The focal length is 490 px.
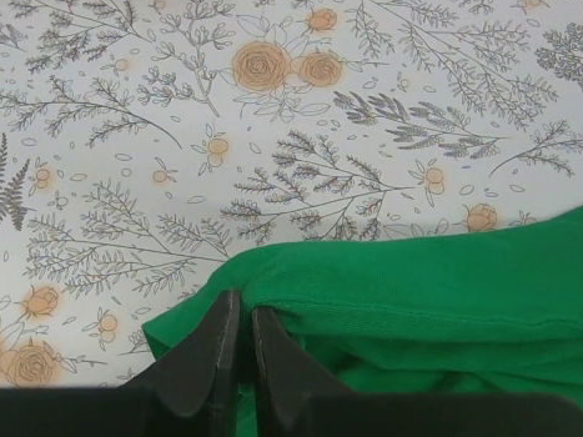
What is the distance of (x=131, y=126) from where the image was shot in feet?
1.057

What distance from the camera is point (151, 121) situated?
324mm

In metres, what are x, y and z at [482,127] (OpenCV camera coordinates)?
(0.122, -0.058, 0.329)

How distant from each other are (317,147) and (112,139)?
135mm

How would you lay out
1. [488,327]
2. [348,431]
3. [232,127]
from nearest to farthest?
[348,431]
[488,327]
[232,127]

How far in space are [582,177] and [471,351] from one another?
14.9 cm

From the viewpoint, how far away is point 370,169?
31.8 centimetres

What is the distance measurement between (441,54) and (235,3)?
0.147 meters

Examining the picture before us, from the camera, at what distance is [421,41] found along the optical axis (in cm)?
34.8

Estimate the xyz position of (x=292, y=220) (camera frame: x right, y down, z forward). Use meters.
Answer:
(0.000, 0.001, 0.306)

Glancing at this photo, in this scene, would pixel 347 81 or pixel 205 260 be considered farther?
pixel 347 81

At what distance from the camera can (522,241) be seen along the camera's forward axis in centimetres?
27.5

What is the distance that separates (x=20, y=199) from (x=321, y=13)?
24.1cm

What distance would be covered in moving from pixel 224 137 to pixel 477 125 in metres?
0.164

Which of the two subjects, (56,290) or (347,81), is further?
(347,81)

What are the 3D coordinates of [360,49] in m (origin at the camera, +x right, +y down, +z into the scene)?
(0.046, -0.115, 0.345)

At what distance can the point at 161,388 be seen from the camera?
0.076 metres

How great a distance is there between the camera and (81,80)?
332mm

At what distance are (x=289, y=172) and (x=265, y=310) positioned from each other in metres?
0.194

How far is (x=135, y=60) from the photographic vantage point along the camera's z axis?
33.8 cm

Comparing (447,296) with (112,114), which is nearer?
(447,296)

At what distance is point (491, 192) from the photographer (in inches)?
12.41

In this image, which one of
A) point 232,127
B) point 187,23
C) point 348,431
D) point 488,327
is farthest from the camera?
point 187,23
